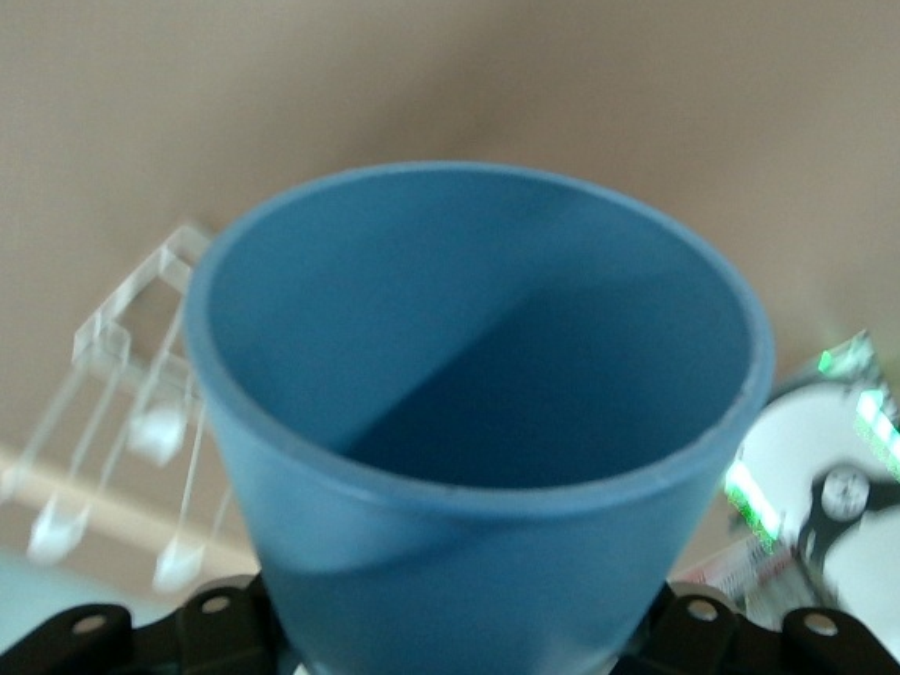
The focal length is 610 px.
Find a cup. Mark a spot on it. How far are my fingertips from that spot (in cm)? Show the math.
Where the fingertips would meet: pixel (468, 535), depth: about 16.4 cm
Cup: pixel (486, 377), depth: about 14.4 cm
Ahead = object depth - fingertip depth = 14.4 - 16.4 = -2.0 cm
Right of the fingertips: about 0.6 cm
Down from the fingertips: about -4.5 cm
Total distance = sqrt(ahead^2 + right^2 + down^2) = sqrt((-2.0)^2 + 0.6^2 + (-4.5)^2) = 5.0 cm
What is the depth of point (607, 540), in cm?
7.1
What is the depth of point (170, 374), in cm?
46.8
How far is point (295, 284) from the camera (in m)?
0.110
